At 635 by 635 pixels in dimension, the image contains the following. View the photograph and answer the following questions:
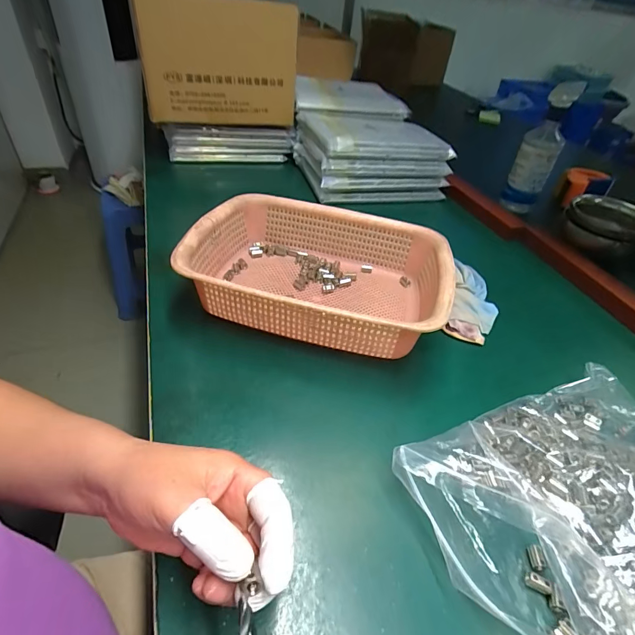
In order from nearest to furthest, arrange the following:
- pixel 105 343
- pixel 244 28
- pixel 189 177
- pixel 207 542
pixel 207 542 → pixel 244 28 → pixel 189 177 → pixel 105 343

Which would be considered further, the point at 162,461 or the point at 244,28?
the point at 244,28

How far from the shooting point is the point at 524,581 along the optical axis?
271 mm

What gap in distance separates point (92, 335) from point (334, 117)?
7.200 ft

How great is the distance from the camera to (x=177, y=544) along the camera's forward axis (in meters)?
0.227

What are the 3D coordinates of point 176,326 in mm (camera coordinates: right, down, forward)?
(-162, 11, 439)

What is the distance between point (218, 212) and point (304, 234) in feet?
0.409

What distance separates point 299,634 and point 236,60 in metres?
0.742

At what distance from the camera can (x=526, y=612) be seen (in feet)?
0.839

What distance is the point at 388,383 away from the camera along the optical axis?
0.389m

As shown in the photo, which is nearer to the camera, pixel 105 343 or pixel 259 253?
pixel 259 253

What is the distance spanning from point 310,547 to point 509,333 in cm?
58.6

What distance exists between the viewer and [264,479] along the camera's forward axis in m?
0.223

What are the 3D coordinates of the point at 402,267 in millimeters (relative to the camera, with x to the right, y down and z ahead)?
(118, -70, 531)

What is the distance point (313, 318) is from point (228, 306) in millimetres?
94

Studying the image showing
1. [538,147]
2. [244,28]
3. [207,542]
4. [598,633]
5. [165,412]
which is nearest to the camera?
[207,542]

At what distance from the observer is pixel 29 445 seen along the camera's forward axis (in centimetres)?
25.4

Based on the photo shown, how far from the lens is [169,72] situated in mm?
727

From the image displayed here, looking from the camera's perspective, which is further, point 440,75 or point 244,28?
point 440,75

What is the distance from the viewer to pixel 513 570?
27.5 cm

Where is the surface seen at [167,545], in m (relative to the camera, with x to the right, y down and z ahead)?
(-0.089, 0.135, 0.226)

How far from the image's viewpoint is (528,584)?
0.880 feet

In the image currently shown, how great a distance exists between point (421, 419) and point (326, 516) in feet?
0.420
